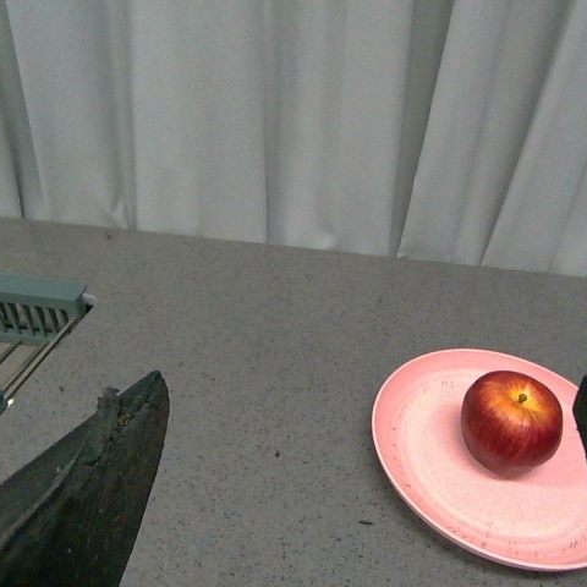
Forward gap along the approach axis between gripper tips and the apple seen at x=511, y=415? Around 8.1 in to go.
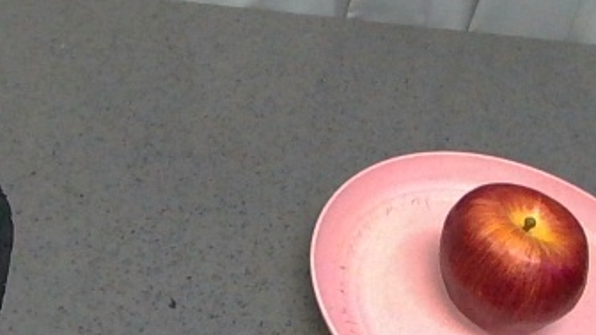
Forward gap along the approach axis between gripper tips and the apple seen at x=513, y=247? Around 8.1 in to go.
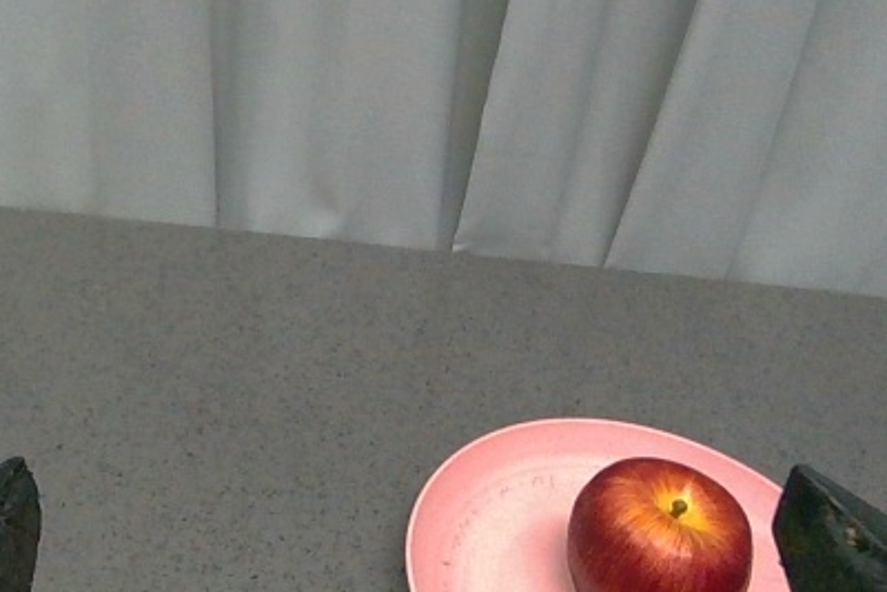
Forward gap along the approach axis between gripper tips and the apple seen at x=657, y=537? Around 8.1 in to go.
